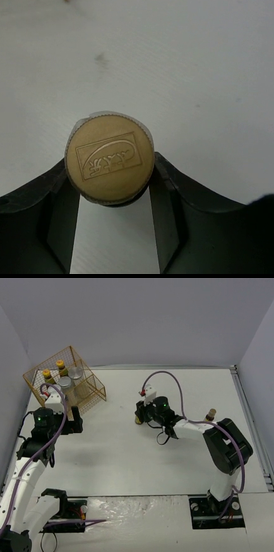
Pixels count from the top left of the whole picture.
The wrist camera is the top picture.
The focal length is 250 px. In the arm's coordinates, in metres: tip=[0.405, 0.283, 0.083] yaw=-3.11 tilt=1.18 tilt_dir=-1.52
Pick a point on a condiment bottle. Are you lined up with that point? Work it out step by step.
Condiment bottle: pixel (109, 159)
Where the gripper would land if lowered straight down: (114, 156)
Error right in the picture ≈ 0.001 m
Error up in the picture ≈ -0.011 m
Picture right, in the arm's axes = (cos(yaw), sin(yaw)) = (cos(-3.11), sin(-3.11)) = (-1.000, -0.032)
Picture up, in the arm's axes = (-sin(yaw), cos(yaw)) = (0.032, -1.000)
Move = error right × picture right + error up × picture up = 0.001 × (-1.000, -0.032) + (-0.011) × (0.032, -1.000) = (-0.001, 0.011) m
Goal = tip + move = (0.405, 0.283) + (-0.001, 0.011) = (0.404, 0.294) m
Length of the move = √((-0.001)² + 0.011²) = 0.011 m
Lined up (within 0.02 m)? 0.011 < 0.02, so yes
